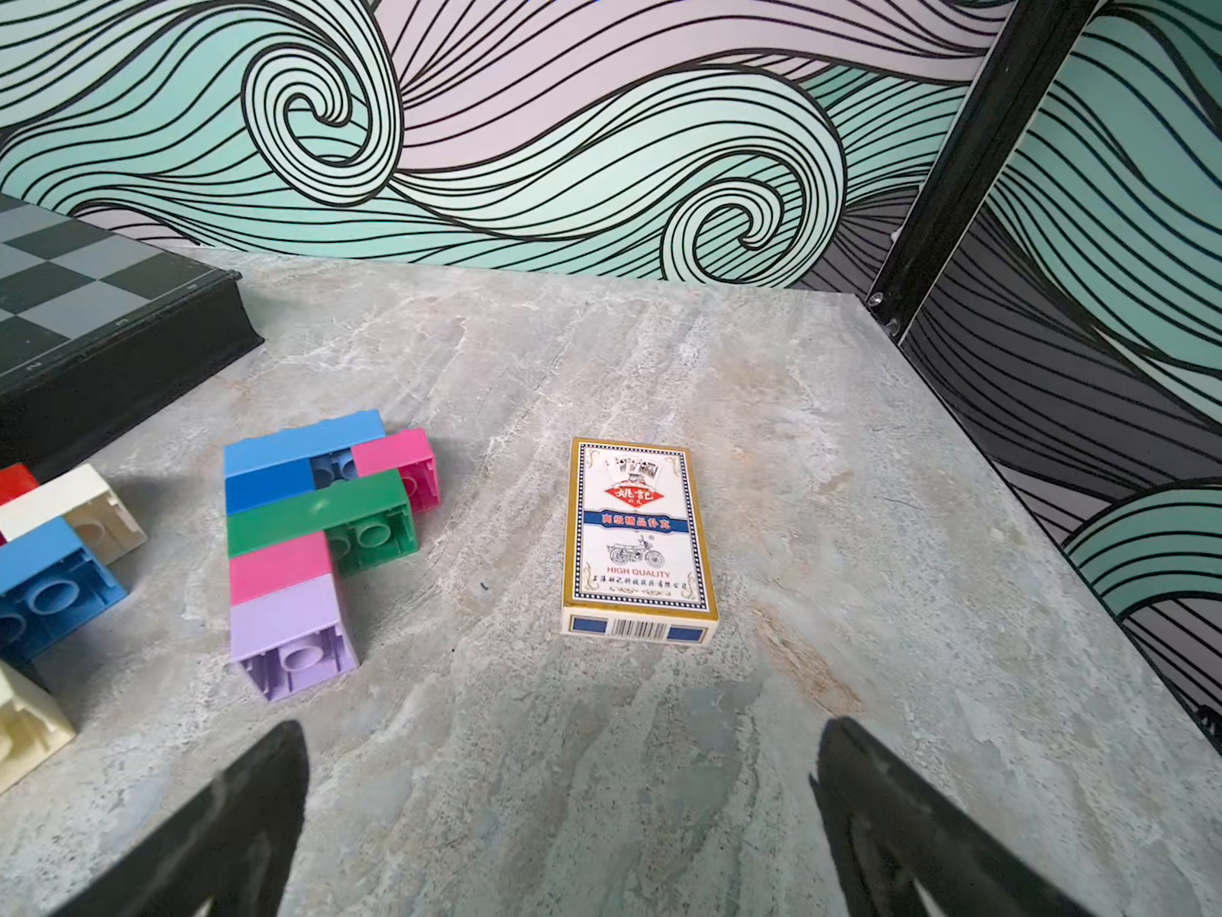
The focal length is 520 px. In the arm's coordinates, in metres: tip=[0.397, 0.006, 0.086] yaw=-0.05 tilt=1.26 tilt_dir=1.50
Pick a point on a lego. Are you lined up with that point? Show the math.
Lego: at (315, 508)
Going straight down, the gripper lands at: (536, 847)
Gap right in the image ~ -0.088 m
Gap up in the image ~ 0.091 m
Image right, in the arm's axes = (cos(yaw), sin(yaw)) = (cos(-0.05), sin(-0.05)) = (0.999, -0.050)
Image up, in the arm's axes = (-sin(yaw), cos(yaw)) = (0.050, 0.999)
Move = gap right * image right + gap up * image up = -0.088 * (0.999, -0.050) + 0.091 * (0.050, 0.999) = (-0.083, 0.095) m
Target = tip + move = (0.397, 0.006) + (-0.083, 0.095) = (0.314, 0.101) m
Distance to move = sqrt((-0.083)**2 + 0.095**2) = 0.126 m
Lined up (within 0.02 m)? 0.126 >= 0.02, so no
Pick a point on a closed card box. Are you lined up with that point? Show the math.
Closed card box: at (637, 541)
Going straight down, the gripper lands at: (536, 847)
Gap right in the image ~ 0.036 m
Gap up in the image ~ 0.092 m
Image right, in the arm's axes = (cos(yaw), sin(yaw)) = (cos(-0.05), sin(-0.05)) = (0.999, -0.050)
Image up, in the arm's axes = (-sin(yaw), cos(yaw)) = (0.050, 0.999)
Move = gap right * image right + gap up * image up = 0.036 * (0.999, -0.050) + 0.092 * (0.050, 0.999) = (0.041, 0.090) m
Target = tip + move = (0.397, 0.006) + (0.041, 0.090) = (0.438, 0.096) m
Distance to move = sqrt(0.041**2 + 0.090**2) = 0.099 m
Lined up (within 0.02 m)? 0.099 >= 0.02, so no
